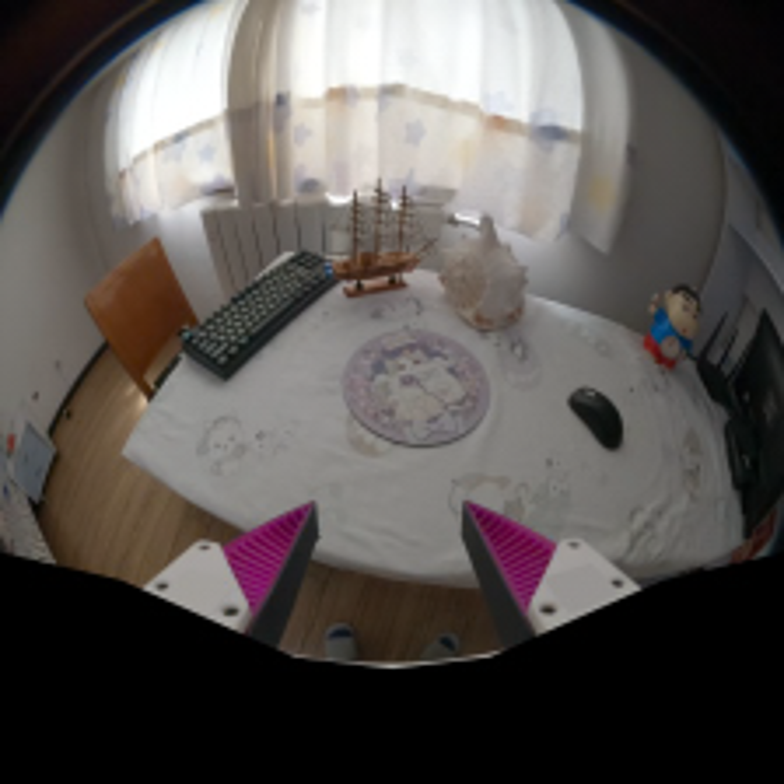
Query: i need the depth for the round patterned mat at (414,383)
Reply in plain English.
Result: The round patterned mat at (414,383) lies at roughly 45.8 cm from the camera.
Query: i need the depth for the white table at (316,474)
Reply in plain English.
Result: The white table at (316,474) lies at roughly 36.1 cm from the camera.
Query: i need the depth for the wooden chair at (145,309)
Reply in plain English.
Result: The wooden chair at (145,309) lies at roughly 70.5 cm from the camera.
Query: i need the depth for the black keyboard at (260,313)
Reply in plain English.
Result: The black keyboard at (260,313) lies at roughly 49.2 cm from the camera.
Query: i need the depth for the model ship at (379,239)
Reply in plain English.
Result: The model ship at (379,239) lies at roughly 51.6 cm from the camera.
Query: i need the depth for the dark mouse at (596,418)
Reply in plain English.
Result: The dark mouse at (596,418) lies at roughly 41.1 cm from the camera.
